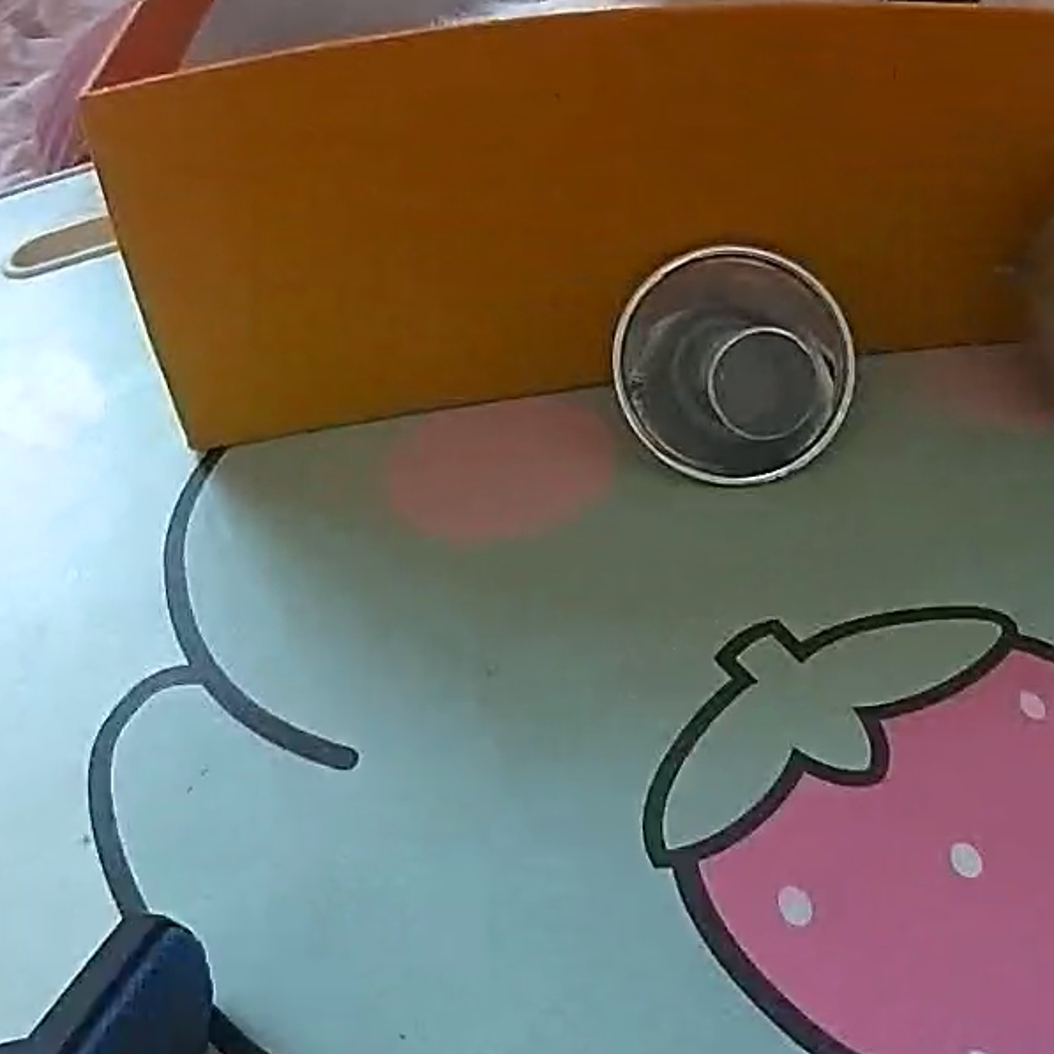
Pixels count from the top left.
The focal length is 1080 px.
If I flick the metal cup sideways toward whichever left-or-right border of the image is closest, does it go right or left? Answer in JSON. -> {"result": "right"}
If you stood where the camera is, facing the same way, which way, left or right, would you turn your head to look straight at the metal cup? Answer in JSON. -> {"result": "right"}
